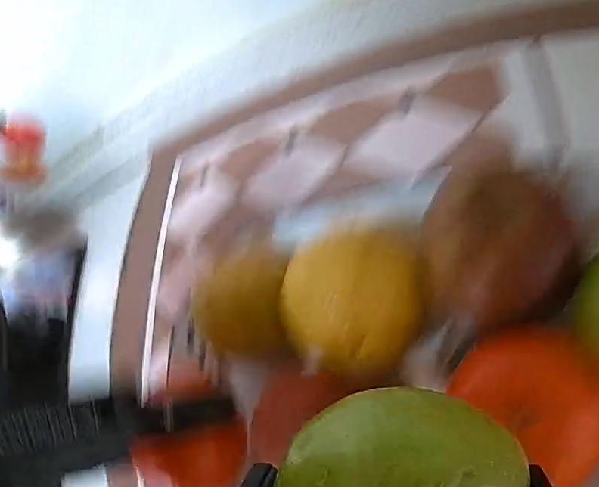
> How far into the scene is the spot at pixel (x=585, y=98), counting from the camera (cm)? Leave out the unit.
21.2
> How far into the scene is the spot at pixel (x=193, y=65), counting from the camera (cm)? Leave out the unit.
35.0
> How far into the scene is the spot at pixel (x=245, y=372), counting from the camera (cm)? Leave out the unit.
25.2
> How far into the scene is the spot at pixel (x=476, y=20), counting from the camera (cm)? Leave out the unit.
27.5
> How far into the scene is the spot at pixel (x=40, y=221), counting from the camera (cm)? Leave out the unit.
52.8
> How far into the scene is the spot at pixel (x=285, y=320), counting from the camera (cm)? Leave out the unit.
19.2
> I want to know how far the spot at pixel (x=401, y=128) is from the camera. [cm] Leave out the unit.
27.1
